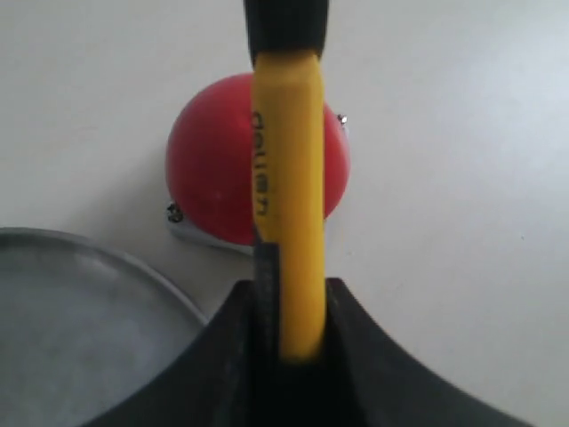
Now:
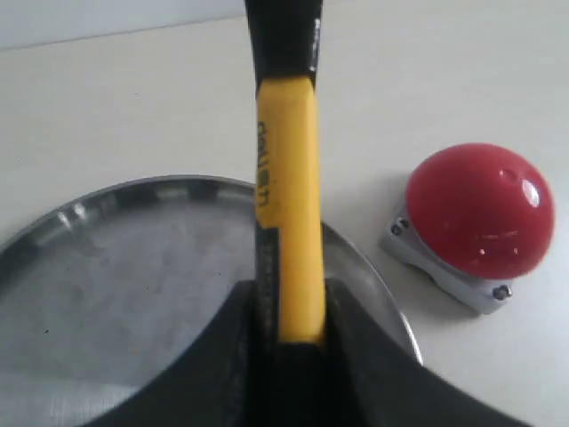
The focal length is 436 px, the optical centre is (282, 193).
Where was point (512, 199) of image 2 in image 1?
hidden
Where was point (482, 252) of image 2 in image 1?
hidden
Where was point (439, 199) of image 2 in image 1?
[189, 168]
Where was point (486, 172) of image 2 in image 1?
[231, 111]
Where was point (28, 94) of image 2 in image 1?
out of view
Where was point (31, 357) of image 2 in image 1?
out of view
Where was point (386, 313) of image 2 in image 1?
[188, 325]
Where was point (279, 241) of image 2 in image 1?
moved
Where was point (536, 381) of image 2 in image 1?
[393, 323]
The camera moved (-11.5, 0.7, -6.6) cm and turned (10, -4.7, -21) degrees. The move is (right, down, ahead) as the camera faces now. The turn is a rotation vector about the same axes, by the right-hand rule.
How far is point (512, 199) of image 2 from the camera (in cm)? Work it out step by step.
Same point in image 1: hidden, so can't triangulate
Estimated depth ≈ 24.5 cm
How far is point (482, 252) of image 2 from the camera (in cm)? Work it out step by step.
Same point in image 1: hidden, so can't triangulate
Estimated depth ≈ 24.8 cm
